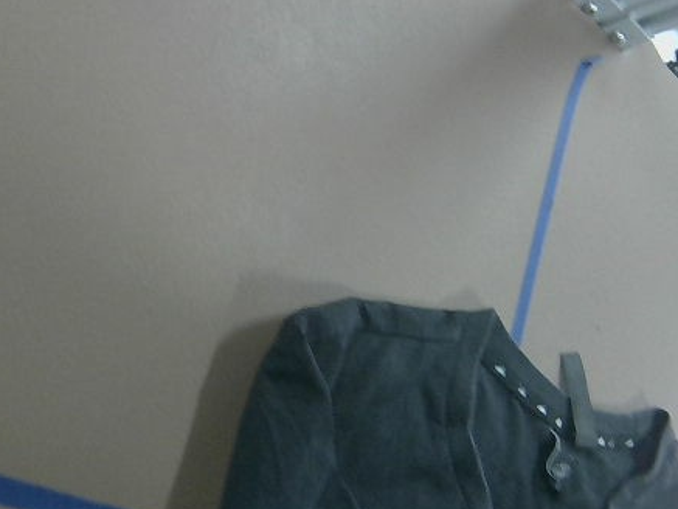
Prompt: Determine the additional camera distance of the surface at [269, 53] over the surface at [121, 446].
[A] 20 mm
[B] 34 mm
[C] 59 mm
[D] 102 mm
Response: C

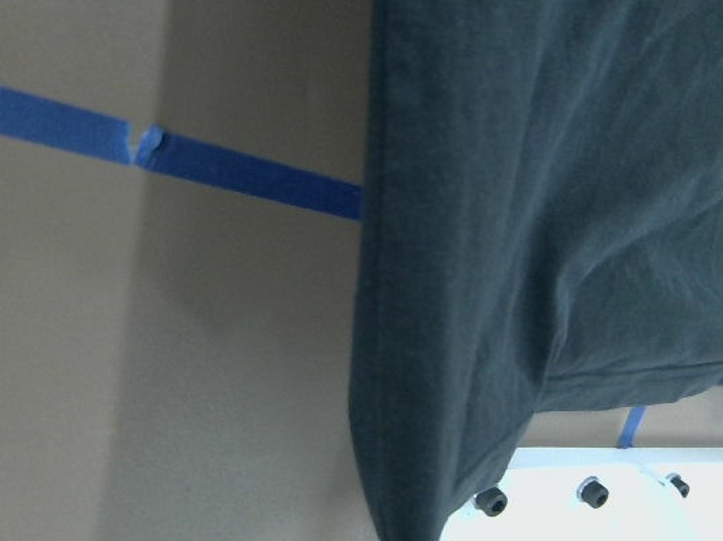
Prompt: Determine the additional camera distance of the surface at [582, 272] over the surface at [160, 484].
[A] 18 mm
[B] 39 mm
[C] 8 mm
Response: B

